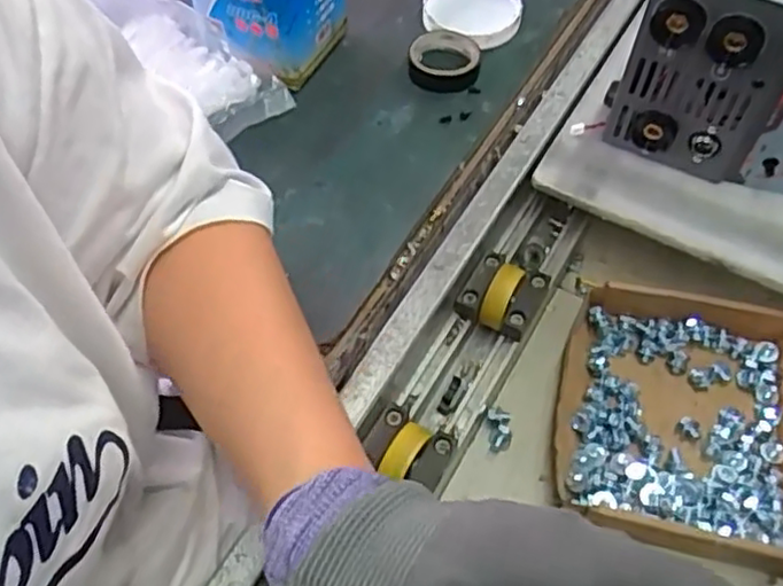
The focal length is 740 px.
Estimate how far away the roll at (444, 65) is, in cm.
62.1
